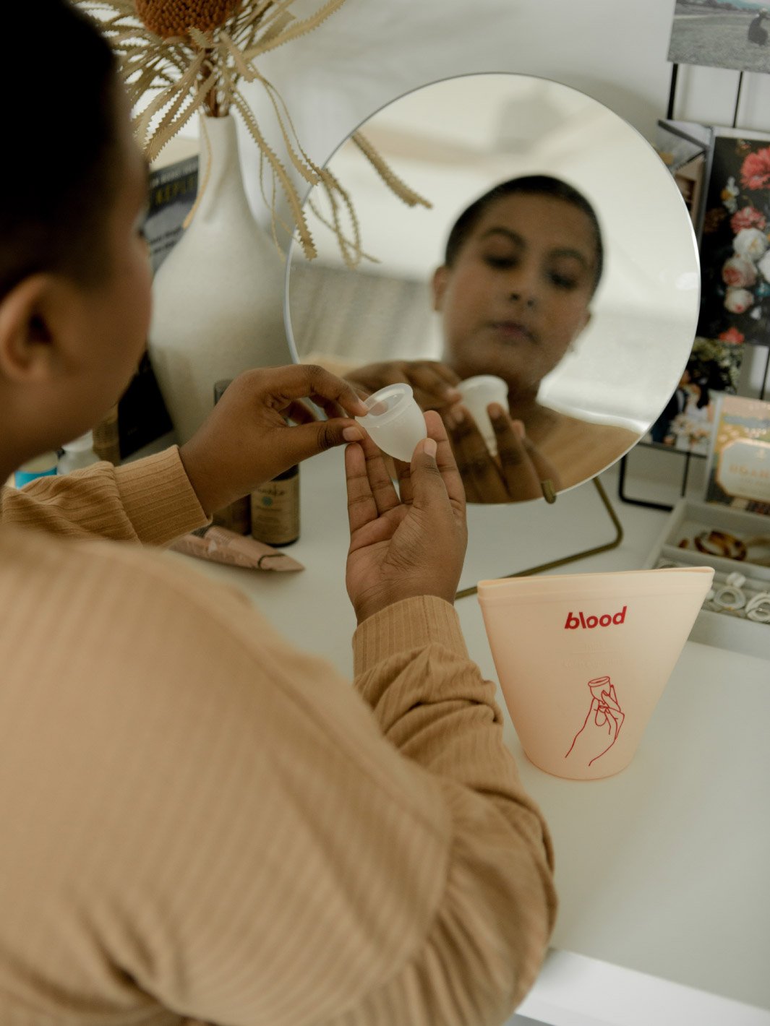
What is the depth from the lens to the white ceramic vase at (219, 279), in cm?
107.8
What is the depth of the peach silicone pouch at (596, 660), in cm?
70.8
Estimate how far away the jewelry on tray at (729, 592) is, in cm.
91.1
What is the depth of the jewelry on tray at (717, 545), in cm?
101.0
